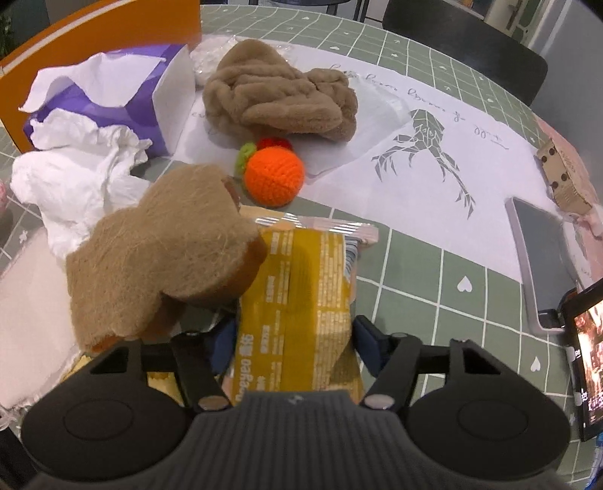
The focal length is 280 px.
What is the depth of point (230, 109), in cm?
17.2
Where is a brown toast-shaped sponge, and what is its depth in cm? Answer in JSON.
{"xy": [185, 245], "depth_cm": 12.6}
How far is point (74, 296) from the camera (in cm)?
12.1
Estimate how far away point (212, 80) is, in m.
0.177
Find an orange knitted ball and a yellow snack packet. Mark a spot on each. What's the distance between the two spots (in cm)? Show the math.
Orange knitted ball: pixel (273, 177), depth ≈ 17.4 cm
Yellow snack packet: pixel (294, 342), depth ≈ 12.6 cm
Gap across the image ≈ 9.0 cm
Depth gap = 17.4 − 12.6 = 4.8 cm
Distance = √(gap across the image² + depth gap²) = √(9.0² + 4.8²) = 10.2 cm
